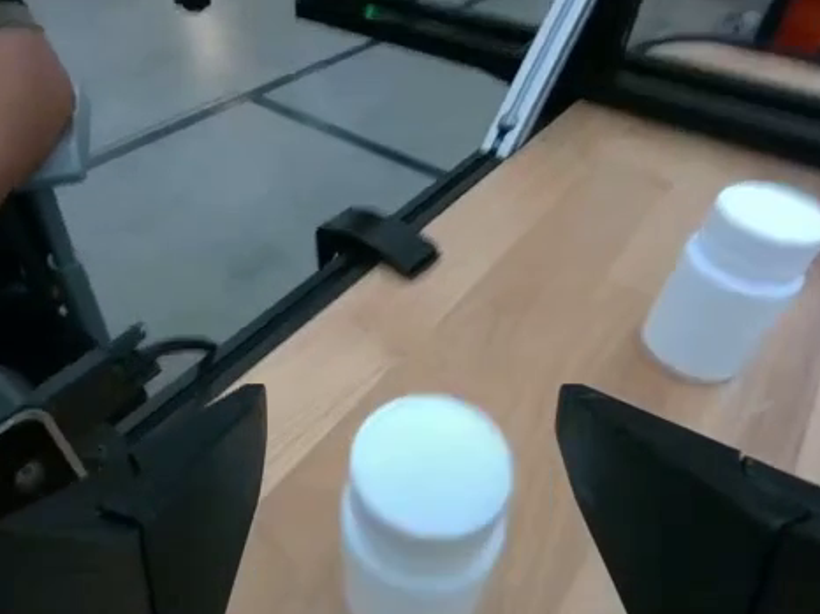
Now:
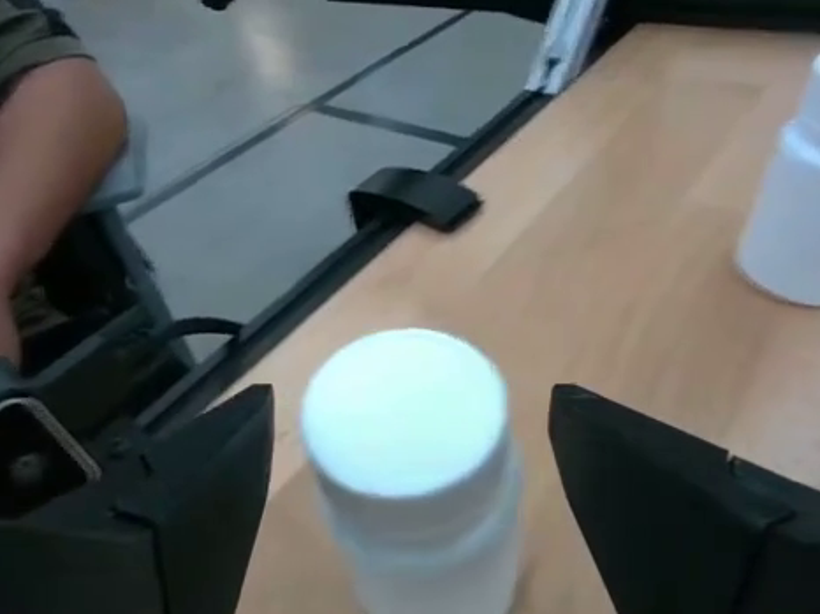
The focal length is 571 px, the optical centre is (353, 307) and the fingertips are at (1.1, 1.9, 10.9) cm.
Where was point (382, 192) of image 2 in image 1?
[348, 231]
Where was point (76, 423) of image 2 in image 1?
[74, 434]
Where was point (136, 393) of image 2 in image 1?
[123, 406]
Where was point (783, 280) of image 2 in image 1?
[676, 359]
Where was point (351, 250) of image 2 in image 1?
[319, 284]
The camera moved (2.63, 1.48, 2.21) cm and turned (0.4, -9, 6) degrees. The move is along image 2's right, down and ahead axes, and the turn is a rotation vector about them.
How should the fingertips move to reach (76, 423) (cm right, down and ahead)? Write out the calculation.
Same point in image 1: (74, 434)
Lens distortion: small
Without the rotation = (74, 434) rotated by (-0.4, 9, -6) degrees = (191, 453)
Shift in x = 191 - 76 = 115 px
Pixels from centre = 191 - 353 = -162 px
Depth = (focal length * move right - pixels from centre * move ahead) / shift = (571 * 2.63 - (-162) * 2.21) / 115 = (1501.73 - (-358.02)) / 115 = 1859.75 / 115 = 16.2 cm
Right of the camera = (x - centre x) * depth / focal length = (76 - 353) * 16.2 / 571 = -7.9 cm
Down from the camera = (y - centre y) * depth / focal length = (423 - 307) * 16.2 / 571 = 3.3 cm
Offset = (right, down, depth) - fingertips = (-7.9, 3.3, 16.2) - (1.1, 1.9, 10.9) = (-9.0, 1.4, 5.3) cm
Between the fingers? no
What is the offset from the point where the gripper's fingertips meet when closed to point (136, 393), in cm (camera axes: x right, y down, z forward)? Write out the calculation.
Same point in image 1: (123, 406)
Lens distortion: small
Without the rotation = (123, 406) rotated by (-0.4, 9, -6) degrees = (232, 423)
Shift in x = 232 - 136 = 96 px
Pixels from centre = 232 - 353 = -121 px
Depth = (focal length * move right - pixels from centre * move ahead) / shift = (571 * 2.63 - (-121) * 2.21) / 96 = (1501.73 - (-267.41)) / 96 = 1769.14 / 96 = 18.4 cm
Right of the camera = (x - centre x) * depth / focal length = (136 - 353) * 18.4 / 571 = -7.0 cm
Down from the camera = (y - centre y) * depth / focal length = (393 - 307) * 18.4 / 571 = 2.8 cm
Offset = (right, down, depth) - fingertips = (-7.0, 2.8, 18.4) - (1.1, 1.9, 10.9) = (-8.1, 0.9, 7.5) cm
Between the fingers? no
